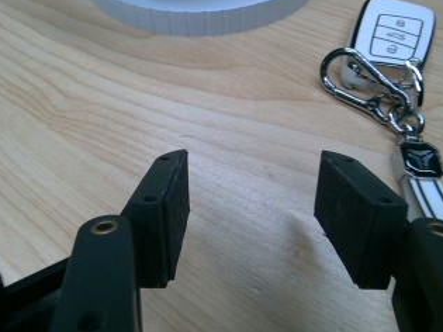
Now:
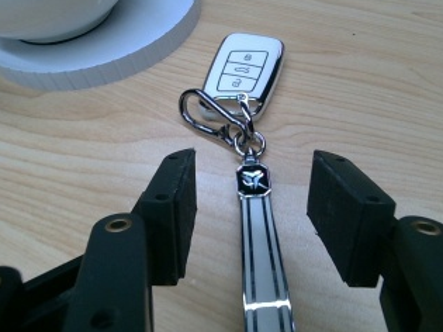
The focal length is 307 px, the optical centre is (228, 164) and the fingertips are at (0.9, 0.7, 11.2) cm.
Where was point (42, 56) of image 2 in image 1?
out of view
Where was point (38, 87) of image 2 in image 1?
[146, 28]
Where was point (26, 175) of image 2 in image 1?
[139, 119]
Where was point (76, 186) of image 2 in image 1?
[201, 140]
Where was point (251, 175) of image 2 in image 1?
[418, 154]
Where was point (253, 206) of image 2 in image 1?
[426, 189]
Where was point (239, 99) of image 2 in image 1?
[409, 64]
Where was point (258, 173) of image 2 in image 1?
[426, 153]
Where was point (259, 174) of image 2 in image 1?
[428, 154]
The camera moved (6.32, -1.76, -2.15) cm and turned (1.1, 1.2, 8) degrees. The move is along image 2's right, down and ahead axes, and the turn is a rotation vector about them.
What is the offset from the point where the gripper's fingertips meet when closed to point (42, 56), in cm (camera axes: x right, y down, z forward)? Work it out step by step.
Match in image 1: out of view, so can't triangulate
Depth by eye: about 19.7 cm
Right of the camera: about -12.1 cm
Down from the camera: about -7.0 cm
Offset = (right, down, depth) - fingertips = (-12.1, -7.0, 19.7) - (0.9, 0.7, 11.2) = (-13.0, -7.7, 8.5) cm
Would the fingertips close on that exact spot? no
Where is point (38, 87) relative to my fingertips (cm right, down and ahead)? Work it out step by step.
Match in image 1: (146, 28)
Lens distortion: small
Without the rotation = (146, 28) rotated by (-1.1, -1.2, -8) degrees = (122, 47)
Parallax in x = 122 - 38 = 84 px
Pixels from centre = 122 - 228 = -106 px
Depth = (focal length * move right - pixels from centre * move ahead) / parallax = (307 * 6.32 - (-106) * (-2.15)) / 84 = (1940.24 - 227.9) / 84 = 1712.34 / 84 = 20.4 cm
Right of the camera: about -12.8 cm
Down from the camera: about -5.1 cm
Offset = (right, down, depth) - fingertips = (-12.8, -5.1, 20.4) - (0.9, 0.7, 11.2) = (-13.7, -5.8, 9.2) cm
Would the fingertips close on that exact spot? no
